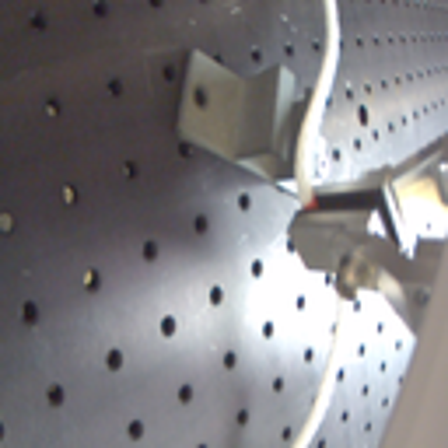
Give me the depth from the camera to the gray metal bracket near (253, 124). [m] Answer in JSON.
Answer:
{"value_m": 0.148}
